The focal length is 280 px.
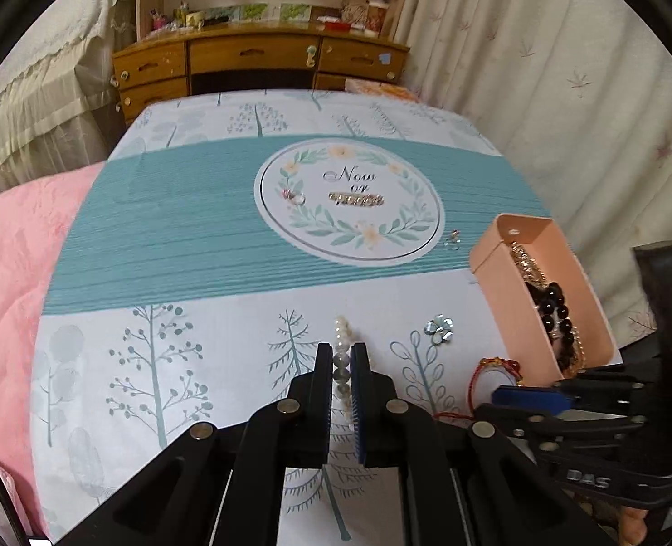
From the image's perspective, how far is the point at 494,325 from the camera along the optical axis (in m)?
0.218

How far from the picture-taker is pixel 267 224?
238 mm

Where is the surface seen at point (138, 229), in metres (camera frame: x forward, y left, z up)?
(0.213, 0.187, 0.043)

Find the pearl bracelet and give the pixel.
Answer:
(343, 338)

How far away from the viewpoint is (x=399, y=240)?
0.253m

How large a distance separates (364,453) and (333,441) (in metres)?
0.102

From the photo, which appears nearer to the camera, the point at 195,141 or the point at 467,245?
the point at 467,245

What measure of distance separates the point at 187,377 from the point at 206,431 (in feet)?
0.361

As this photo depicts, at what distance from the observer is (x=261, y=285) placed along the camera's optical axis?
204mm

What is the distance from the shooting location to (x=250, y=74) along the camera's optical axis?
32.83 inches

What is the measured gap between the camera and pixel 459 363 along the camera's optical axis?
193 millimetres

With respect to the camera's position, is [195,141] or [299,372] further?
[195,141]

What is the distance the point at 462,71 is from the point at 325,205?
0.772 metres

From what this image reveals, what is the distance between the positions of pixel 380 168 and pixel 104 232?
31.7cm

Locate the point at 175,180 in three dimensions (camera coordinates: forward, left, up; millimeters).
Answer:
(256, 175, 103)

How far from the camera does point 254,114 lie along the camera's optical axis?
1.177ft

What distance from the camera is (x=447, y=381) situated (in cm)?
18.3
